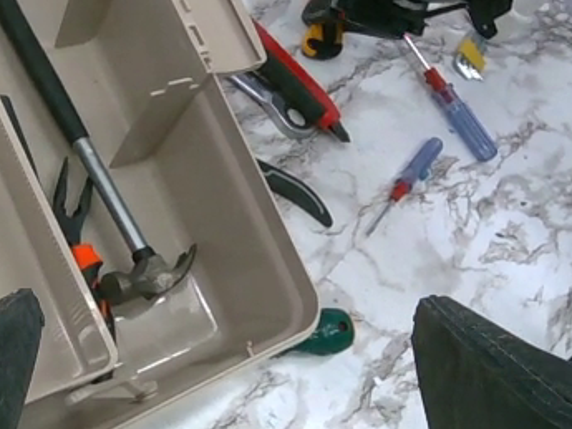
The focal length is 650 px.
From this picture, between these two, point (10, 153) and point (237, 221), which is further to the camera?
point (237, 221)

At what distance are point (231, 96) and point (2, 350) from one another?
0.420m

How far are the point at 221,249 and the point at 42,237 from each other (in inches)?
6.57

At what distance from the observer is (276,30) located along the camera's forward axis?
0.575 m

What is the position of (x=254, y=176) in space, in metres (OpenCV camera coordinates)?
(-0.019, -0.022, 0.382)

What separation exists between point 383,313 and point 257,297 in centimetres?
15.0

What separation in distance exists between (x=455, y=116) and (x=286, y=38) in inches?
7.00

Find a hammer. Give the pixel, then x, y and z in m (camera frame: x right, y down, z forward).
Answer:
(115, 204), at (-0.111, -0.006, 0.415)

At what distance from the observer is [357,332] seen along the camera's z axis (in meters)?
0.502

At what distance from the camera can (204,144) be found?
40.8 centimetres

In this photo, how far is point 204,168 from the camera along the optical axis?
415mm

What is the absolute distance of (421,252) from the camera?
55.8 centimetres

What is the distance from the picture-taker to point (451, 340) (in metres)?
0.121

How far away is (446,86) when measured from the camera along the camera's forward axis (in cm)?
62.3

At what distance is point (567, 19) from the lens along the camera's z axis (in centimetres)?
78.7

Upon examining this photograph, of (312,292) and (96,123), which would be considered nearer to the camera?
(312,292)

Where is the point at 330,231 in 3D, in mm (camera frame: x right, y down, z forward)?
(35, 14, 524)

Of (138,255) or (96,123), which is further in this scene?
(96,123)
